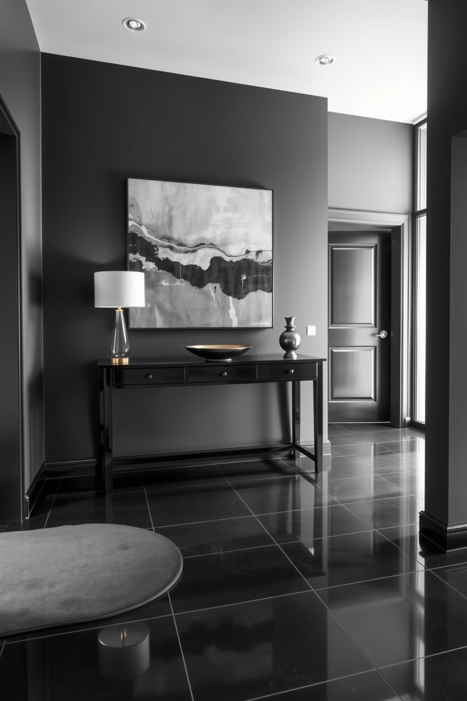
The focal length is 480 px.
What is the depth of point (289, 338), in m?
3.697
